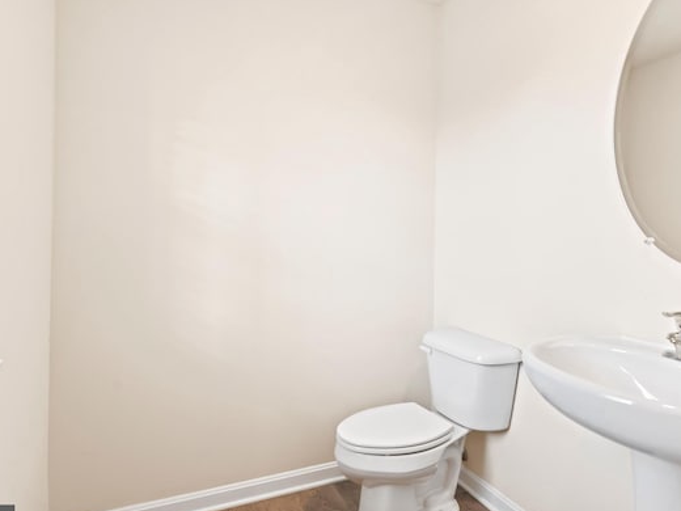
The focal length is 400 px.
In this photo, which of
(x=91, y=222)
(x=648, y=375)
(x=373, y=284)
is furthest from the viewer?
(x=373, y=284)

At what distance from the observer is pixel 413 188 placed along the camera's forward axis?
79.6 inches

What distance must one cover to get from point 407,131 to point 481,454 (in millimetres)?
1564

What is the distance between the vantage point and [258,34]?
1703 millimetres

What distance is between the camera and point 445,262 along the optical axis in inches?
78.3

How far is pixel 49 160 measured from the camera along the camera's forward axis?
1386mm

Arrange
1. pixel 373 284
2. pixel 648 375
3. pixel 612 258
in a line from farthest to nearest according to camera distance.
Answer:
pixel 373 284, pixel 612 258, pixel 648 375

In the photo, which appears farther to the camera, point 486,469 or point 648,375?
point 486,469

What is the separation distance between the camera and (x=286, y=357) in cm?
180

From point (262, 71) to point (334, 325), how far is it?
3.87ft

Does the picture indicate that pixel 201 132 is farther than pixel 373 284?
No

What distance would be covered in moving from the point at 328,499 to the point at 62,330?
4.26ft

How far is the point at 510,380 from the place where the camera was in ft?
5.20

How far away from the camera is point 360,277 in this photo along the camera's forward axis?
1.93m

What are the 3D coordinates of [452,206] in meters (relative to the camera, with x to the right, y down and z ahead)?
(0.55, -0.24, 1.95)

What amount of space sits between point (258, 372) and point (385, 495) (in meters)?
0.71

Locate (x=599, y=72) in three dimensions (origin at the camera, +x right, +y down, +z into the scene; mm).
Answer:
(845, -597, 1288)

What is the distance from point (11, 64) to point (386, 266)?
60.9 inches

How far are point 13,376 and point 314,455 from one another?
125cm

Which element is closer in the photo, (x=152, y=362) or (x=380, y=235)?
(x=152, y=362)

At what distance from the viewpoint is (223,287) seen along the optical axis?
66.2 inches

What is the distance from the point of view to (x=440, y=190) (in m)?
2.03

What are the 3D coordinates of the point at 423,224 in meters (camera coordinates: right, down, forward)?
(0.43, -0.16, 2.05)
